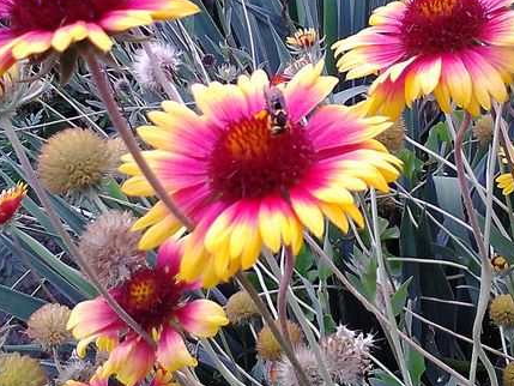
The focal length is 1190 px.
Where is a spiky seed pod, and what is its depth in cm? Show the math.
Pixel: (77, 161)
Edges: (38, 172), (120, 150)
Apparent size = sqrt((120 - 38)**2 + (172 - 150)**2) = 85 px
Real size ~ 2.9 cm
Depth = focal length * real size / apparent size = 1190 * 2.9 / 85 = 40.6 cm
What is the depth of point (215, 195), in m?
0.315
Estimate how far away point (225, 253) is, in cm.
28.8
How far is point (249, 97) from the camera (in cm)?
34.3
